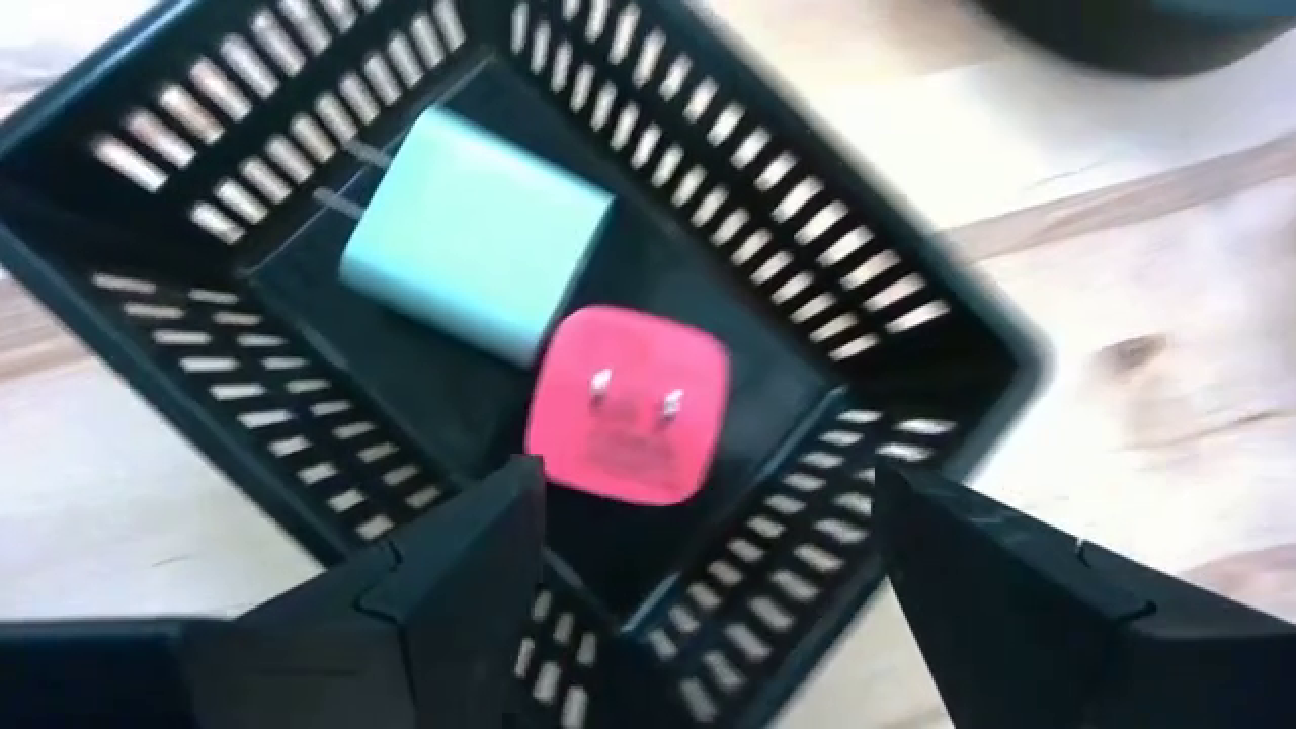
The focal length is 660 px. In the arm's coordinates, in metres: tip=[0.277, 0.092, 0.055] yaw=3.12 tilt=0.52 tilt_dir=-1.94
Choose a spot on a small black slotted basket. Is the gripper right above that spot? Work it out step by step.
Small black slotted basket: pixel (973, 347)
Spot straight below the gripper: (683, 480)
Offset right in the picture ≈ 0.054 m
Offset up in the picture ≈ 0.026 m
Picture right, in the arm's axes = (cos(yaw), sin(yaw)) = (cos(3.12), sin(3.12)) = (-1.000, 0.022)
Picture up, in the arm's axes = (-sin(yaw), cos(yaw)) = (-0.022, -1.000)
Move = offset right × picture right + offset up × picture up = 0.054 × (-1.000, 0.022) + 0.026 × (-0.022, -1.000) = (-0.055, -0.025) m
Goal = tip + move = (0.277, 0.092) + (-0.055, -0.025) = (0.222, 0.067) m
Length of the move = √((-0.055)² + (-0.025)²) = 0.060 m
Lined up (within 0.02 m)? 0.060 ≥ 0.02, so no
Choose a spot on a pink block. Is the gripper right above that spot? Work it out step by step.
Pink block: pixel (630, 406)
Spot straight below the gripper: (683, 480)
Offset right in the picture ≈ -0.011 m
Offset up in the picture ≈ 0.015 m
Picture right, in the arm's axes = (cos(yaw), sin(yaw)) = (cos(3.12), sin(3.12)) = (-1.000, 0.022)
Picture up, in the arm's axes = (-sin(yaw), cos(yaw)) = (-0.022, -1.000)
Move = offset right × picture right + offset up × picture up = -0.011 × (-1.000, 0.022) + 0.015 × (-0.022, -1.000) = (0.011, -0.015) m
Goal = tip + move = (0.277, 0.092) + (0.011, -0.015) = (0.288, 0.077) m
Length of the move = √(0.011² + (-0.015)²) = 0.019 m
Lined up (within 0.02 m)? 0.019 < 0.02, so yes
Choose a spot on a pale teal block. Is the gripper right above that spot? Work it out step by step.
Pale teal block: pixel (476, 231)
Spot straight below the gripper: (683, 480)
Offset right in the picture ≈ -0.043 m
Offset up in the picture ≈ 0.054 m
Picture right, in the arm's axes = (cos(yaw), sin(yaw)) = (cos(3.12), sin(3.12)) = (-1.000, 0.022)
Picture up, in the arm's axes = (-sin(yaw), cos(yaw)) = (-0.022, -1.000)
Move = offset right × picture right + offset up × picture up = -0.043 × (-1.000, 0.022) + 0.054 × (-0.022, -1.000) = (0.042, -0.055) m
Goal = tip + move = (0.277, 0.092) + (0.042, -0.055) = (0.319, 0.037) m
Length of the move = √(0.042² + (-0.055)²) = 0.069 m
Lined up (within 0.02 m)? 0.069 ≥ 0.02, so no
